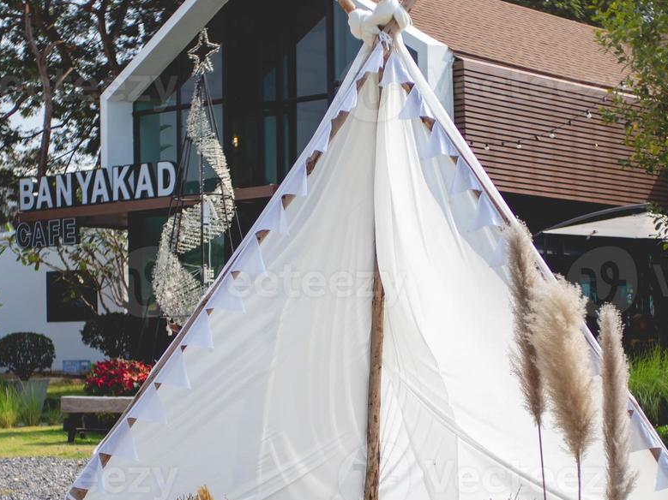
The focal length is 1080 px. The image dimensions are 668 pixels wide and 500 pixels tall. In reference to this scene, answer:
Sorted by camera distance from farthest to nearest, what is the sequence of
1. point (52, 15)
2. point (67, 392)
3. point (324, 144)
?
point (52, 15) → point (67, 392) → point (324, 144)

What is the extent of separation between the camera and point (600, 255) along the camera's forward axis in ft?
58.1

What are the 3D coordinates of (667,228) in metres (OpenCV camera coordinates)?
(3.95, -0.26, 12.70)

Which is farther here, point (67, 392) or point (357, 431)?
point (67, 392)

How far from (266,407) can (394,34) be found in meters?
2.26

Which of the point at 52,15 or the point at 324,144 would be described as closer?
the point at 324,144

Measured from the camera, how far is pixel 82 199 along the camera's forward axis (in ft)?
64.7

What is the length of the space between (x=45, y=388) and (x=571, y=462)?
13.5m

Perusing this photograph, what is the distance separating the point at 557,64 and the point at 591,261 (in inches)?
143

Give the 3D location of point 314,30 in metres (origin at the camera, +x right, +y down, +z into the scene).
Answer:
(-0.34, -3.80, 18.93)

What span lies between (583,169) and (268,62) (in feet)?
19.4

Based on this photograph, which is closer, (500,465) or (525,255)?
(525,255)

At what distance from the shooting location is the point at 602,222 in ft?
52.0

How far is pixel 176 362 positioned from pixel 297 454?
4.43ft

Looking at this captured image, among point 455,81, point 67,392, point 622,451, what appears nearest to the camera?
point 622,451

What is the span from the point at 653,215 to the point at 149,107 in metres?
11.1

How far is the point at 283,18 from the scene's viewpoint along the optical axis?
1936cm

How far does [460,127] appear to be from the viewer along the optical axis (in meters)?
16.1

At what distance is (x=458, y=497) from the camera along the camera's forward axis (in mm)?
6356

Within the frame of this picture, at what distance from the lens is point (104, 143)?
2097 cm

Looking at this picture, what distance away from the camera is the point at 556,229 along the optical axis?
15255 mm

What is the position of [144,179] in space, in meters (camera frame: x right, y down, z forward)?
(-3.24, -1.20, 18.67)

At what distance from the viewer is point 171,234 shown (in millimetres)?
17036
